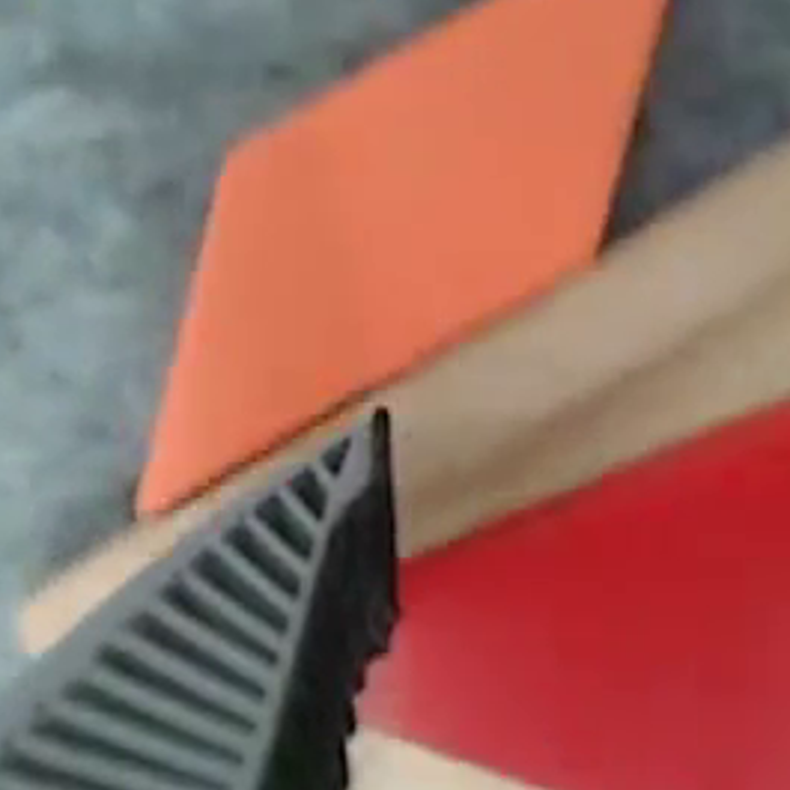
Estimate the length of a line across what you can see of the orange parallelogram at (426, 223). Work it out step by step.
Actual size ≈ 2.5 cm
Edges: (343, 80), (483, 320)
Size in the image = √((483 - 343)² + (320 - 80)²) = 278 px
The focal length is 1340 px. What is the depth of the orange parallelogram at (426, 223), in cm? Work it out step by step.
Distance from the camera = focal length · actual size / size in the image = 1340 · 2.5 / 278 = 12.1 cm
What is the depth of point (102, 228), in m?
0.122
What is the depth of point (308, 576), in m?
0.101
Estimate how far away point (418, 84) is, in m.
0.119
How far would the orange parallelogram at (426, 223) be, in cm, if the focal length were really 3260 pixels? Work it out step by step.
Distance from the camera = focal length · actual size / size in the image = 3260 · 2.5 / 278 = 29.3 cm
